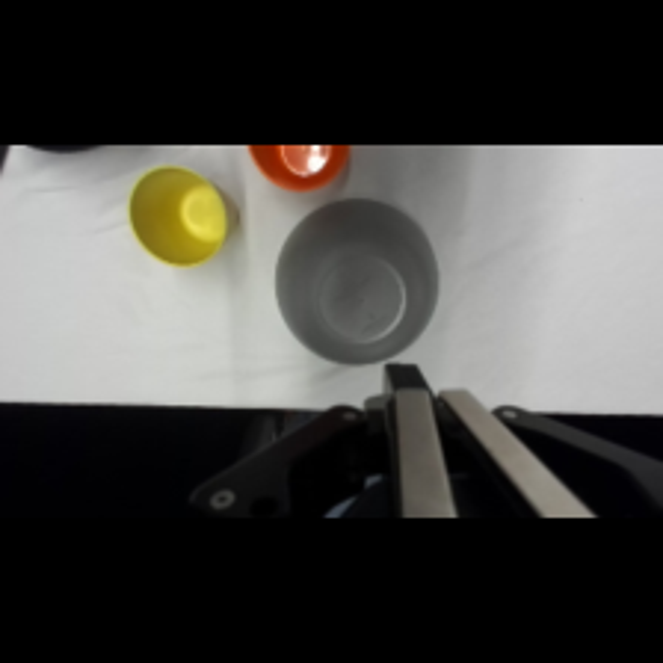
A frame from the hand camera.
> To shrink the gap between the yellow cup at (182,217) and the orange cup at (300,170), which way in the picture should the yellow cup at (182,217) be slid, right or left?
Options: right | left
right
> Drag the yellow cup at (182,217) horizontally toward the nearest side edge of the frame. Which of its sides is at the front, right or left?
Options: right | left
left
